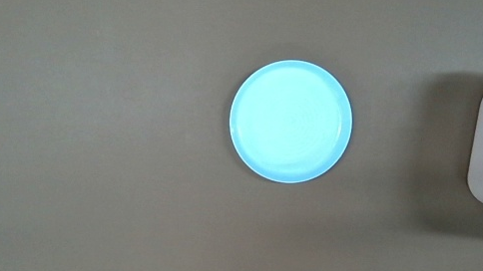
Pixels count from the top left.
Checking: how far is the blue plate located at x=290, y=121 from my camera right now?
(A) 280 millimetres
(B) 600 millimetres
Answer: (B)
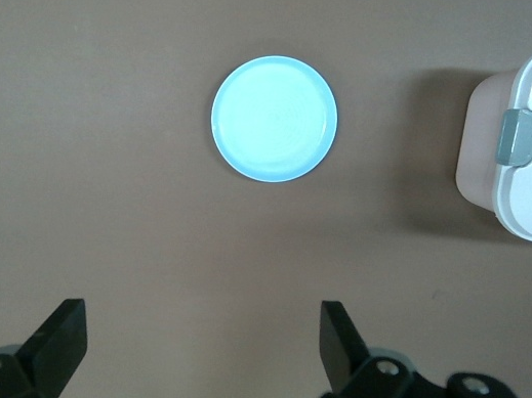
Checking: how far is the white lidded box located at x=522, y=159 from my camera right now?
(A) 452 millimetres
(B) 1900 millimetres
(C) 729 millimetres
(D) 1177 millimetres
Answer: (A)
